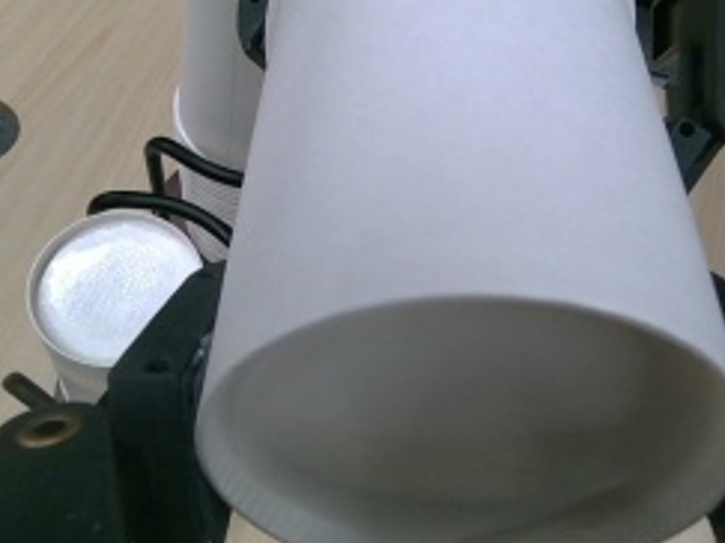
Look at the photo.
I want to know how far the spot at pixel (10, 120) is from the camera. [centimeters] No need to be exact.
I'd say 40 cm.
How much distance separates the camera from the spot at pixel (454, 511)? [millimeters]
The spot at pixel (454, 511) sits about 87 mm away.
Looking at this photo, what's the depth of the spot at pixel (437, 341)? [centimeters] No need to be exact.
7 cm from the camera.
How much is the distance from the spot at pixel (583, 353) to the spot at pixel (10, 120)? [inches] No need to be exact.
About 16 in, straight-line.
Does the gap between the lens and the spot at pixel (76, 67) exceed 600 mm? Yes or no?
No.
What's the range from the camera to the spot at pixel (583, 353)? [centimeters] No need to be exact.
Its depth is about 7 cm.
